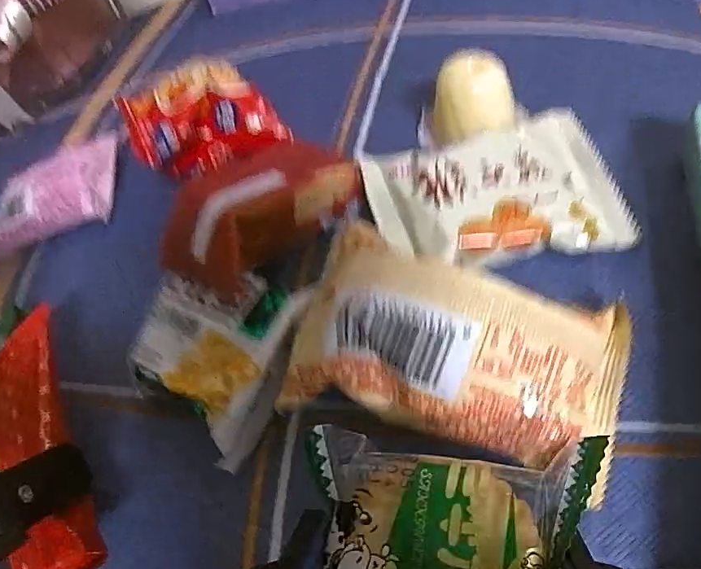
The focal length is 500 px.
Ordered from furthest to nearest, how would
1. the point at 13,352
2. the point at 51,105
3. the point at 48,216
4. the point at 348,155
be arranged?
the point at 51,105
the point at 48,216
the point at 348,155
the point at 13,352

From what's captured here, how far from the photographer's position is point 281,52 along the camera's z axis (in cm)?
28.7

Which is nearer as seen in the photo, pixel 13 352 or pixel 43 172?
pixel 13 352

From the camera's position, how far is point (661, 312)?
0.484 feet

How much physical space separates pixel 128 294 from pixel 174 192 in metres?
0.06

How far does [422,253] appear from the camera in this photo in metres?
0.17

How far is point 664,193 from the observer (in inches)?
6.70

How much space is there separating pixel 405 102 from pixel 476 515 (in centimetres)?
19.5

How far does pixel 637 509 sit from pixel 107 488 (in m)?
0.20

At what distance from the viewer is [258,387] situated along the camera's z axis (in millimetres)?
150

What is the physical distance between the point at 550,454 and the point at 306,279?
11.1 centimetres

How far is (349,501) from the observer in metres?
0.10

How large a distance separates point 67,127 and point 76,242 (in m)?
0.15

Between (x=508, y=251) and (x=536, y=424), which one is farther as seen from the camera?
(x=508, y=251)

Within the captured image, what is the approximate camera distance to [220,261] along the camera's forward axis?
0.16 metres

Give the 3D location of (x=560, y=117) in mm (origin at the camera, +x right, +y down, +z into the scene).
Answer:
(81, -71, 183)

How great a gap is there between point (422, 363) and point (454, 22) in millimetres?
224

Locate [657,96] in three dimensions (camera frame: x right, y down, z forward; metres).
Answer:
(0.140, -0.099, 0.198)

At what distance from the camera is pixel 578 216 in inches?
6.22

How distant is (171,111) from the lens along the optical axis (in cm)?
20.4

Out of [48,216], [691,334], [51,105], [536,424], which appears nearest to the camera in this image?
[536,424]

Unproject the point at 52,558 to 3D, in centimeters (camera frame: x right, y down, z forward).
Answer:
(-10.1, 8.0, 12.3)

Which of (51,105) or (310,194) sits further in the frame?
(51,105)
